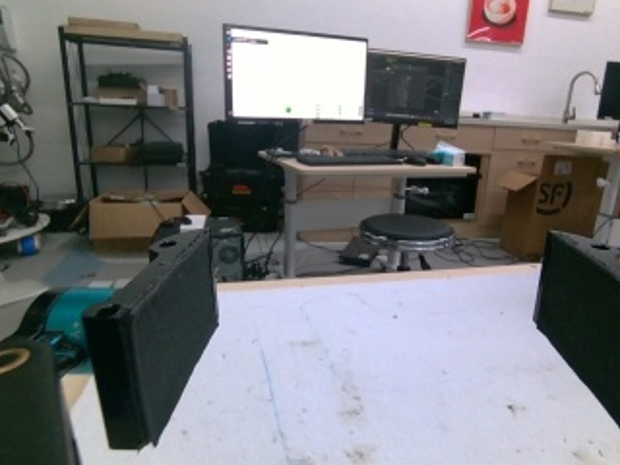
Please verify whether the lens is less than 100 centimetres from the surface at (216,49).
no

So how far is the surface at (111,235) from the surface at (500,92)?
roughly 302 centimetres

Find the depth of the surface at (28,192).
Close to 277 centimetres.

